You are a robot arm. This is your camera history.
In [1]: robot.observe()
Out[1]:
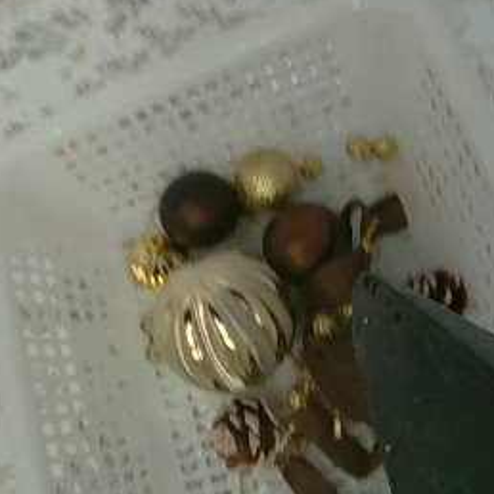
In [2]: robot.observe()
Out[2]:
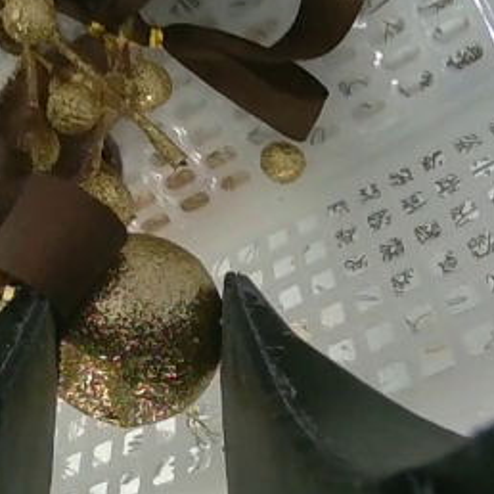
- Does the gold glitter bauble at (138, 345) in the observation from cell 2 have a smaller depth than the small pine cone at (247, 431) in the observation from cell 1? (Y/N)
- Y
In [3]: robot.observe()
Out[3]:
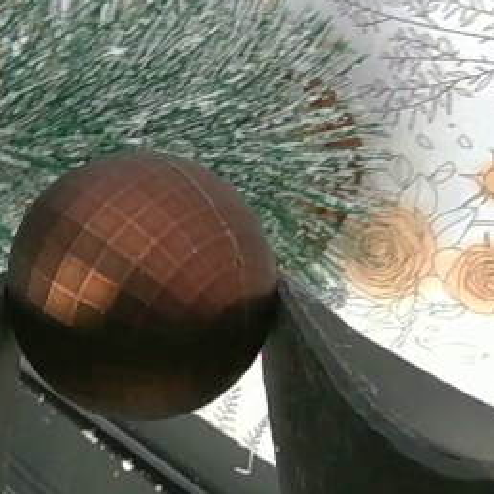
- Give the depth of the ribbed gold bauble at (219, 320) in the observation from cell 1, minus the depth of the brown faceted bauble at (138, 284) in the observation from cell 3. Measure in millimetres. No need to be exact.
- 261 mm
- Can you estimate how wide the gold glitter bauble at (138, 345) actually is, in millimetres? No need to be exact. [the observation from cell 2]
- around 28 mm
